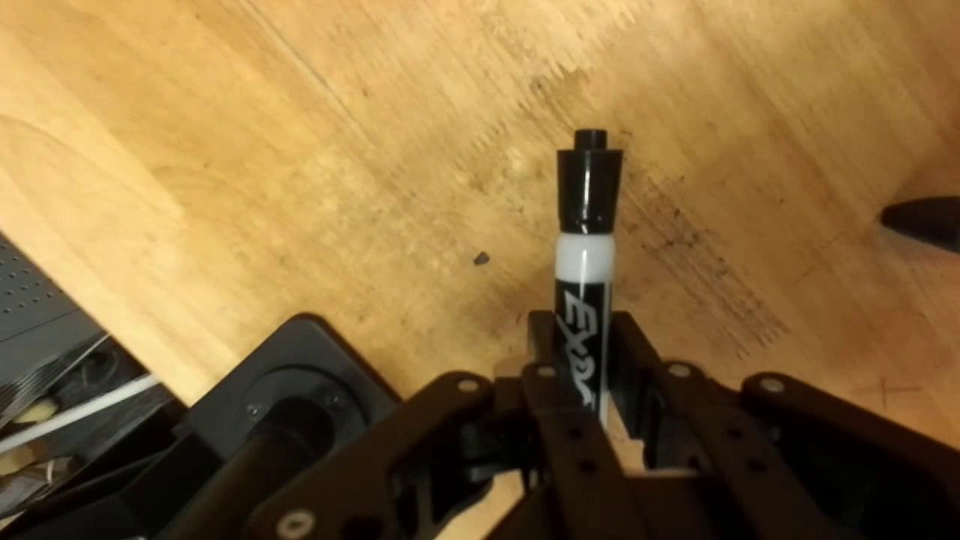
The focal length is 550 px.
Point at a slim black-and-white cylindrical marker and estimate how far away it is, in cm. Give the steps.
Pixel: (588, 163)
Edges: (555, 276), (612, 277)
Span in the image = √((612 − 555)² + (277 − 276)²) = 57 px
Physical span ≈ 1.6 cm
Depth = focal length × physical span ÷ span in the image = 550 × 1.6 ÷ 57 = 15.4 cm
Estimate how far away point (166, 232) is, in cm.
23.0
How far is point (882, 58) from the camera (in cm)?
18.5
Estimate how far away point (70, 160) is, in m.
0.225
